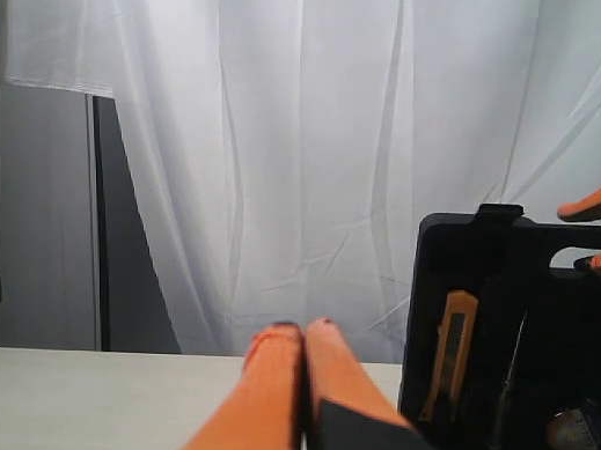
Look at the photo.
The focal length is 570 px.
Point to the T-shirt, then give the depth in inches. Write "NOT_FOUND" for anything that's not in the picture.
NOT_FOUND

I'd like to know the distance between pixel (211, 198) and pixel (567, 171). Report lengths in inches.
around 17.1 inches

